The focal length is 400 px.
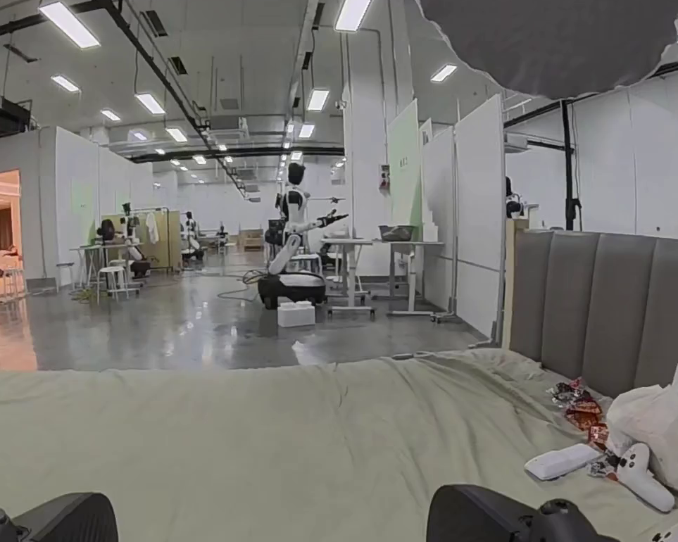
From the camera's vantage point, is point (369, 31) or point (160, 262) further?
point (160, 262)

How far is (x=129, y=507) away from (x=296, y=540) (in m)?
0.227

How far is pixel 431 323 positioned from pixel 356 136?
3489mm

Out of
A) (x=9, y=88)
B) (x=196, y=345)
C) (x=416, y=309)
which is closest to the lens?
(x=196, y=345)

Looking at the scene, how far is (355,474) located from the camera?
0.532 m

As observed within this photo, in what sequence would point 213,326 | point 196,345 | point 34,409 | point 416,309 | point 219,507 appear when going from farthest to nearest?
point 416,309
point 213,326
point 196,345
point 34,409
point 219,507

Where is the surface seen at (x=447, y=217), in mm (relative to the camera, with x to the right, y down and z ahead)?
(1028, -509, 3715)

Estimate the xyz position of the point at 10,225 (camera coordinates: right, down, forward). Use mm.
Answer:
(-5626, -956, 5336)

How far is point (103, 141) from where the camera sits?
6.428m

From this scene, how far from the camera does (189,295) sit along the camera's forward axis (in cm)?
493.2

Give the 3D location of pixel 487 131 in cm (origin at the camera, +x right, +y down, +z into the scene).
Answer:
(110.0, -102.6, 273.4)

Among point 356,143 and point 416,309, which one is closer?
point 416,309

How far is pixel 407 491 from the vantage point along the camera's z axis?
0.487m

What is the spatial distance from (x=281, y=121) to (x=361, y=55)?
222.0 cm

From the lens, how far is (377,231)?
582.1cm

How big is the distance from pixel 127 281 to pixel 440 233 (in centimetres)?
420.2

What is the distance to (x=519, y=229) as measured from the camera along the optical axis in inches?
42.65

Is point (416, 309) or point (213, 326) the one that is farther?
point (416, 309)

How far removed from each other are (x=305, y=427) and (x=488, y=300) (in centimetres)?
247.1

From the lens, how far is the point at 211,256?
6.738m

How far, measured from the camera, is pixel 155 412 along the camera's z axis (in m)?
0.700

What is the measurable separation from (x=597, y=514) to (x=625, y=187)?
294.27 inches

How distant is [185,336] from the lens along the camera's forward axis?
10.610 feet
